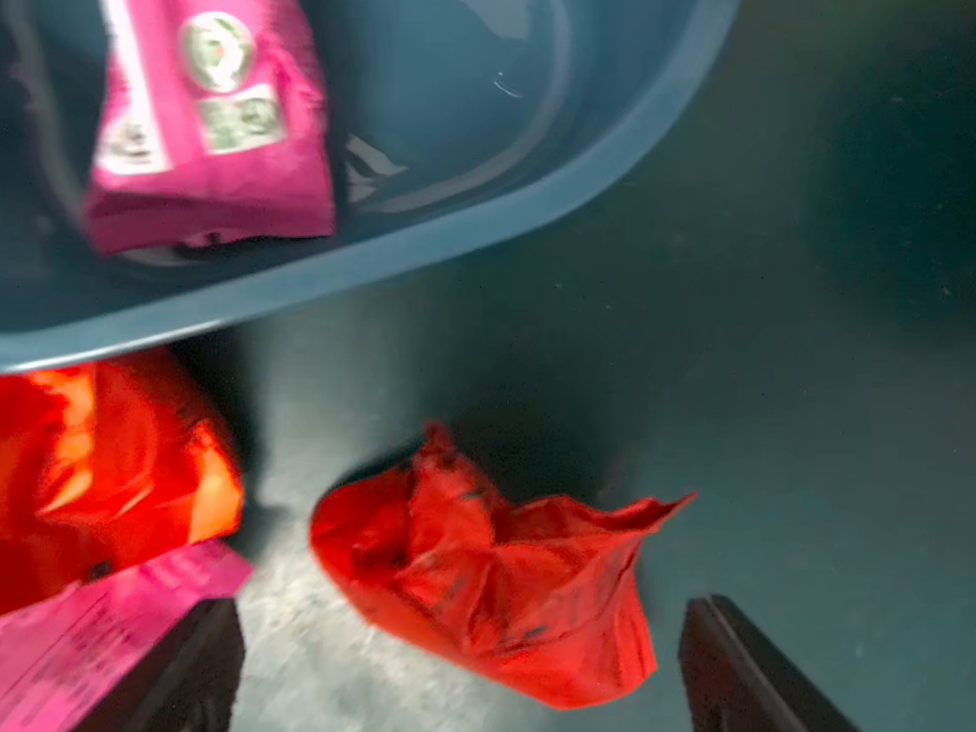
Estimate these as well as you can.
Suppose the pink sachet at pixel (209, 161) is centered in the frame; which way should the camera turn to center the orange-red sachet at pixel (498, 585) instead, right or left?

Right

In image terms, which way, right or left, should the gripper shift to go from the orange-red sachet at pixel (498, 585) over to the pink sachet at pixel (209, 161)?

Left

